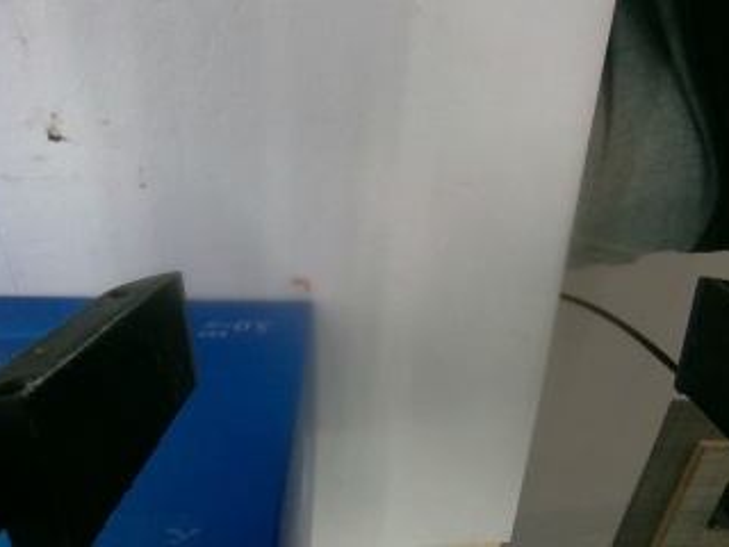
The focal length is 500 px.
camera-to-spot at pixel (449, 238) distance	0.261 m
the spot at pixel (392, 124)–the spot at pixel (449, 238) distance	0.066 m
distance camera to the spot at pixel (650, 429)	1.114 m
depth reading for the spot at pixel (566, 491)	1.183 m
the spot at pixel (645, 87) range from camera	0.327 m
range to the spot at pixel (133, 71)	0.224 m
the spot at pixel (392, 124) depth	0.236 m
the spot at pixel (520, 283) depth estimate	0.272 m
